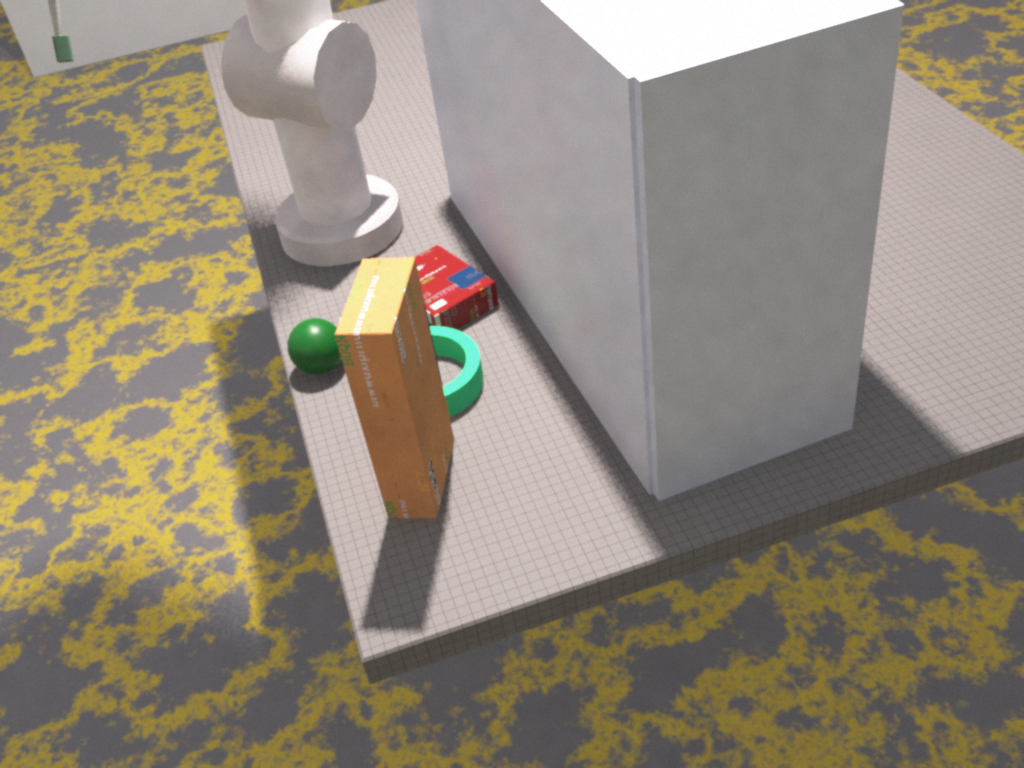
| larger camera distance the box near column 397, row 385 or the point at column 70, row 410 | the point at column 70, row 410 |
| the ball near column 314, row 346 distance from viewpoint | 93.1 cm |
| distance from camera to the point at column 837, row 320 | 75.8 cm |
